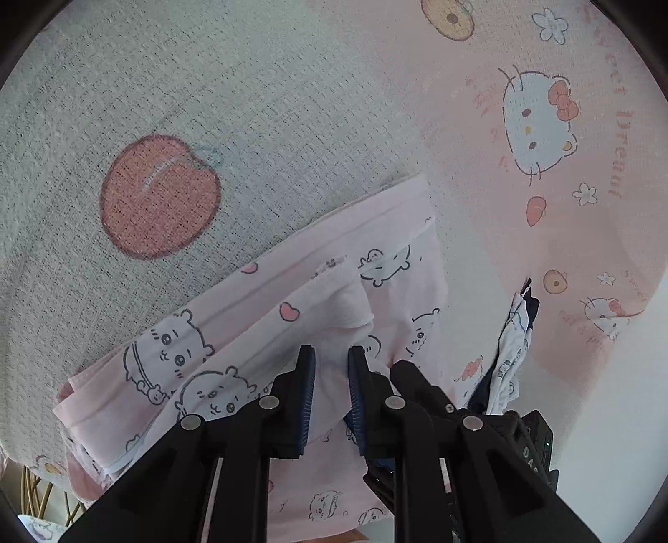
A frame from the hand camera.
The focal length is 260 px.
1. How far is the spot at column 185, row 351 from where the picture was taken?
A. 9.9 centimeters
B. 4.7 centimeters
A. 9.9 centimeters
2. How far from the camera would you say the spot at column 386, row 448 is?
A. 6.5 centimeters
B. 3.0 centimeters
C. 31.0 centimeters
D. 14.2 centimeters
A. 6.5 centimeters
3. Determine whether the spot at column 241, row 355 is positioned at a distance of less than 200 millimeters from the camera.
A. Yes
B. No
A. Yes
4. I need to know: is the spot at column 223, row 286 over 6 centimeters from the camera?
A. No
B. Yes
B. Yes
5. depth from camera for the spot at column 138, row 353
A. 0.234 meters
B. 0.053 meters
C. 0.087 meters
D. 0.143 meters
C. 0.087 meters
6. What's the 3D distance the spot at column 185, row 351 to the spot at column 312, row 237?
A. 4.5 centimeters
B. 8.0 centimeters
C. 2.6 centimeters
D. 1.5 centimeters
B. 8.0 centimeters
